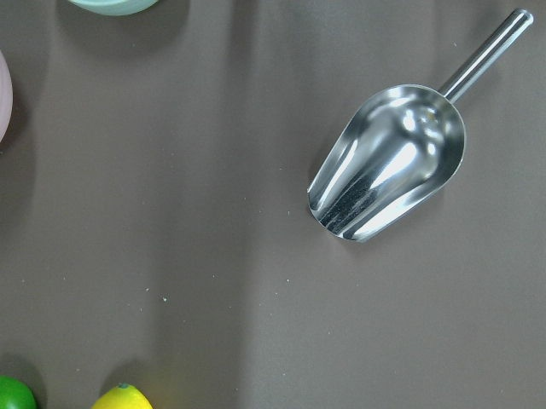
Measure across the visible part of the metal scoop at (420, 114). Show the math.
Actual span ≈ 8.1 cm
Edge pixels: (394, 87), (462, 156)
Span in pixels = √((462 - 394)² + (156 - 87)²) = 97 px
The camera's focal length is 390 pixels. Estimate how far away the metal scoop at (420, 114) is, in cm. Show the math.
Distance from the camera = focal length · actual span / span in pixels = 390 · 8.1 / 97 = 32.6 cm
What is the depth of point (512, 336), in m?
0.360
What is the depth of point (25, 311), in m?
0.382
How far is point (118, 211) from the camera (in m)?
0.382
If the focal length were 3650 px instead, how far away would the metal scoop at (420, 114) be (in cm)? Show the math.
Distance from the camera = focal length · actual span / span in pixels = 3650 · 8.1 / 97 = 304.8 cm
